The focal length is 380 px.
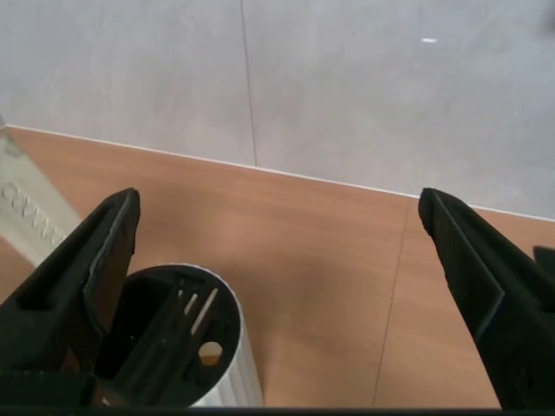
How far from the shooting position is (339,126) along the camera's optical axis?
662 millimetres

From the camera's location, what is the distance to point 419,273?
23.66 inches

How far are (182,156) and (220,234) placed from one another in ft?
0.84

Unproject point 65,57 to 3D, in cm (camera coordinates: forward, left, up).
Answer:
(77.8, 46.0, 32.7)

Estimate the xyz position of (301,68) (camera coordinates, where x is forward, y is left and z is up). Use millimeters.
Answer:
(618, -37, 228)

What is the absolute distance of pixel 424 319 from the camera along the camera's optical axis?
0.54 meters

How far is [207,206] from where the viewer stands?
2.457ft

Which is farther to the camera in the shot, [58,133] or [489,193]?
[58,133]

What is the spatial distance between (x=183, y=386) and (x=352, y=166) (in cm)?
52.3

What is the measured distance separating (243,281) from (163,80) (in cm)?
42.7

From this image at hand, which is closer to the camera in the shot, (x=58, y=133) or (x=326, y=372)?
(x=326, y=372)

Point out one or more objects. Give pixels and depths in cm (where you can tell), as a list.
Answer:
- blade [1, 190]
- holder [175, 346]: 30.2 cm

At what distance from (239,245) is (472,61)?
448mm

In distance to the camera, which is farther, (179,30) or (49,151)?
(49,151)

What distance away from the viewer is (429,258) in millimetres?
619

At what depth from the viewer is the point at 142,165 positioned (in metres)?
0.85

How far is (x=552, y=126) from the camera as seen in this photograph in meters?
0.55

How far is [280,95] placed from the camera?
0.66 meters
